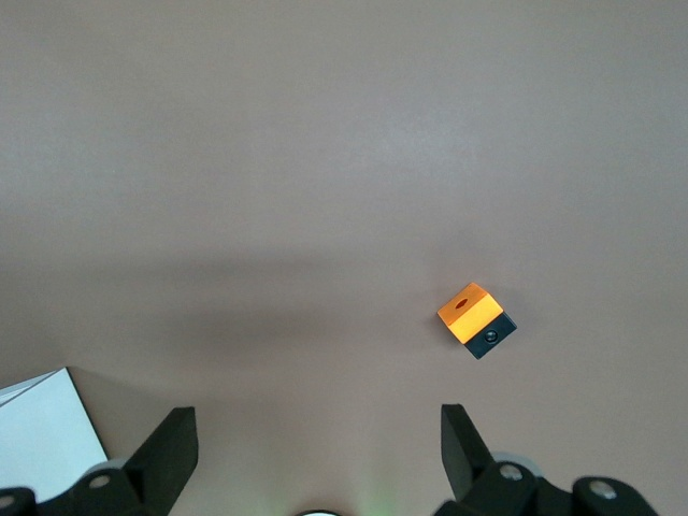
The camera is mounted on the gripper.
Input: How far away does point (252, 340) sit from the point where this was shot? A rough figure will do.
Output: The depth is 25 in.
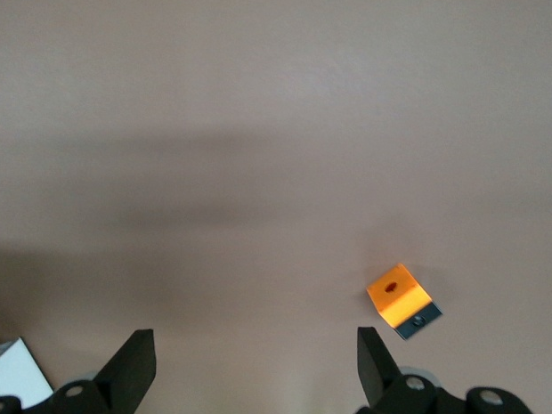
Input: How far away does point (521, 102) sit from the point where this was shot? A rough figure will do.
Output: The depth is 19 in.
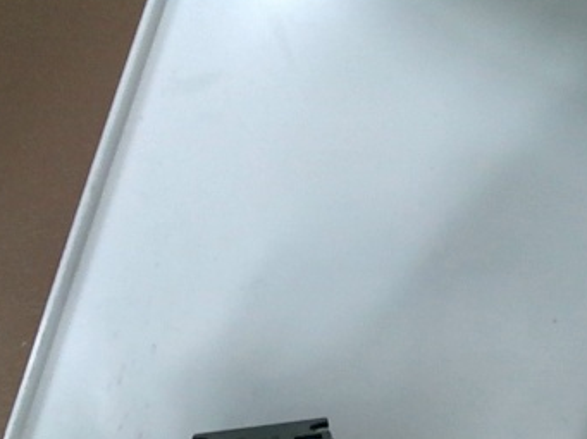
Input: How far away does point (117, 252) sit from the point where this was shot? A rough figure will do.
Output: The depth is 9 in.
